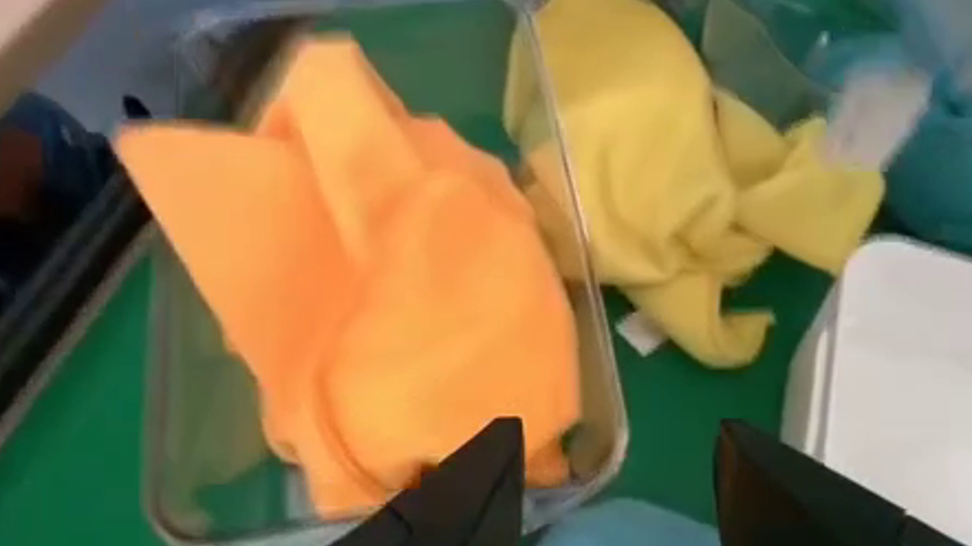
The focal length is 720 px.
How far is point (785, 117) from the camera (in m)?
0.35
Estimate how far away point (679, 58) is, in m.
0.36
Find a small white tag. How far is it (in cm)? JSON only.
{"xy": [882, 102], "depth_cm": 33.5}
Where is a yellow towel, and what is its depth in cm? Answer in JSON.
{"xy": [706, 190], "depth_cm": 32.3}
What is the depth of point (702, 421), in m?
0.35
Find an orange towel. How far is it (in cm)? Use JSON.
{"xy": [347, 223], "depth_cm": 24.1}
